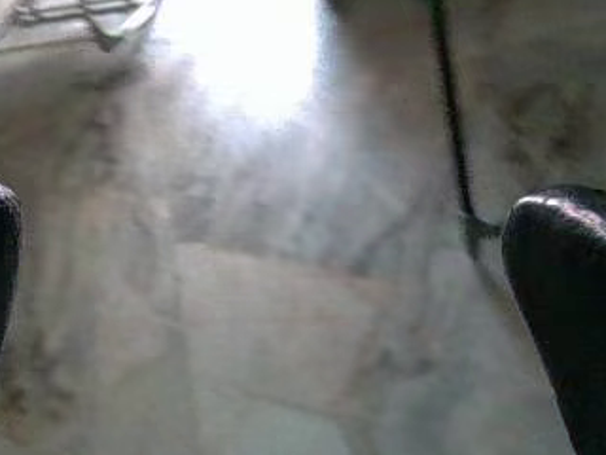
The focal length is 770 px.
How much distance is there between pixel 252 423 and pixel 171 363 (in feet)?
0.468

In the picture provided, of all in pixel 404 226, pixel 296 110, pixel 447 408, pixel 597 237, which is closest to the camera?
pixel 597 237

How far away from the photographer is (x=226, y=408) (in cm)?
92.2

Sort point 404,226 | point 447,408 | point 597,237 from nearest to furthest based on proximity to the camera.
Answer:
point 597,237
point 447,408
point 404,226

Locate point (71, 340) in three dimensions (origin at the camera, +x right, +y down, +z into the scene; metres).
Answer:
(-0.318, 0.155, 1.040)

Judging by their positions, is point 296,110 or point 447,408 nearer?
point 447,408

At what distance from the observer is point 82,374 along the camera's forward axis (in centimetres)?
99.5

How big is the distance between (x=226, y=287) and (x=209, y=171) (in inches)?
9.96

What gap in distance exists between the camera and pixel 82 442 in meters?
0.926

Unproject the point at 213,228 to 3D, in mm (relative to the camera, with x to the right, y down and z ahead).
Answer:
(-134, 1, 1135)

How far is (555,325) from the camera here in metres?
0.095

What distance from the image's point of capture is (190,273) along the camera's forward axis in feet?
3.540

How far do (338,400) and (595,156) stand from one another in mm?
492

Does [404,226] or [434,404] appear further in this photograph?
[404,226]

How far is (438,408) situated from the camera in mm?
874

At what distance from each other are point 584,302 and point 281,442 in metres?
0.829

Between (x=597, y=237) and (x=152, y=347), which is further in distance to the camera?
(x=152, y=347)

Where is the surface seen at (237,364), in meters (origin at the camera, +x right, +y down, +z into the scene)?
(-0.082, 0.169, 0.960)

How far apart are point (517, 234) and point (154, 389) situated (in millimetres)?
903

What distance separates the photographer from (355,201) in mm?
1112

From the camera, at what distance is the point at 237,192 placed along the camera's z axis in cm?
117.9

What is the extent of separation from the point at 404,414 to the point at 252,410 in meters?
0.173

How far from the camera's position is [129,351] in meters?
1.006
